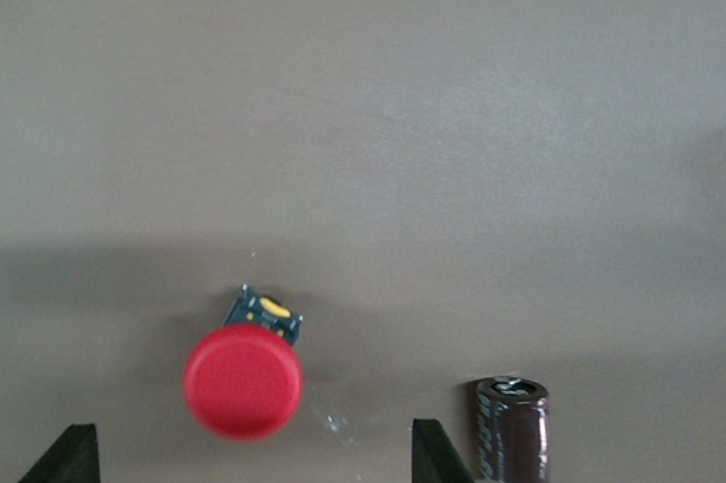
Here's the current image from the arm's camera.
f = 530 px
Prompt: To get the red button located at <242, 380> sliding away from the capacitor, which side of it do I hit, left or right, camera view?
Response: right

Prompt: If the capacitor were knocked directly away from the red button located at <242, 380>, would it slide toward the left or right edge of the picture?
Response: right

